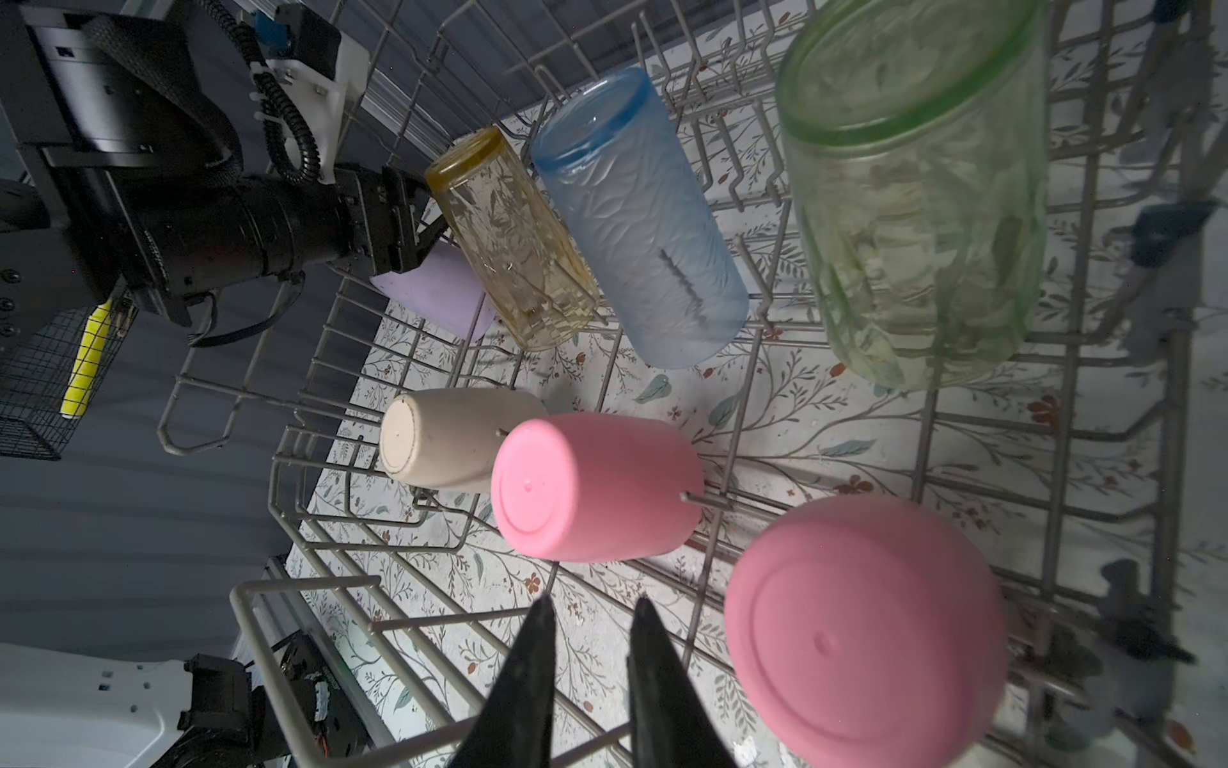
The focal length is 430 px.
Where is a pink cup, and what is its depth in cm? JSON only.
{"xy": [590, 478], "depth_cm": 19.6}
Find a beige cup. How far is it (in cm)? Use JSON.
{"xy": [445, 427], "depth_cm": 28.2}
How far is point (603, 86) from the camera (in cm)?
20.5
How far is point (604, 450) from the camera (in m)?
0.208
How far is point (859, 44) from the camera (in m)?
0.119
